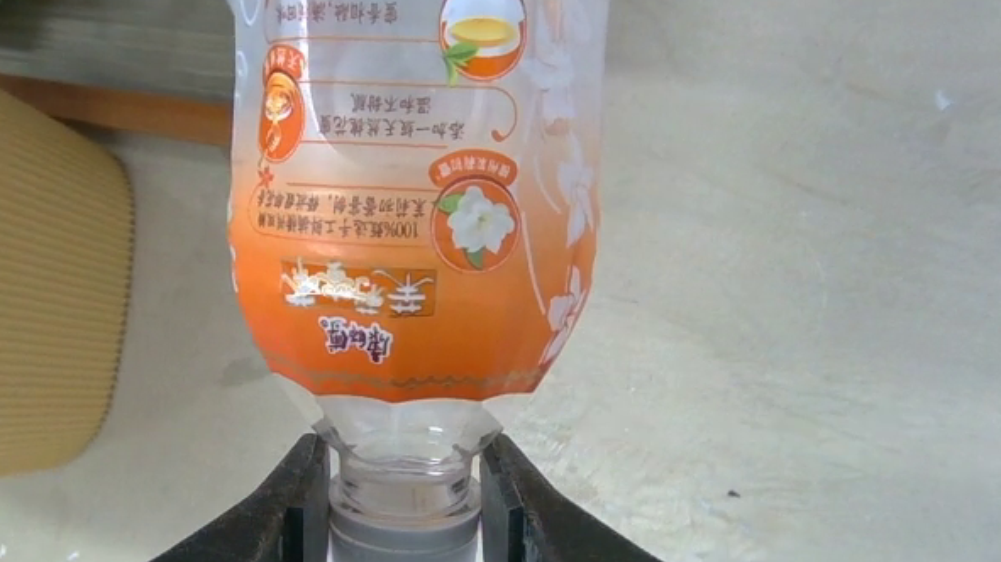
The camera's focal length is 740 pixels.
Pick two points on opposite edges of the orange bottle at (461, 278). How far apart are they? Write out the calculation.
Real size ≈ 5.4 cm
Edges: (234, 278), (590, 278)
Size in pixels = 590 − 234 = 356 px
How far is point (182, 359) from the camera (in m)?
0.40
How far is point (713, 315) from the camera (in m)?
0.31
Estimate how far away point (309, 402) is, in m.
0.12
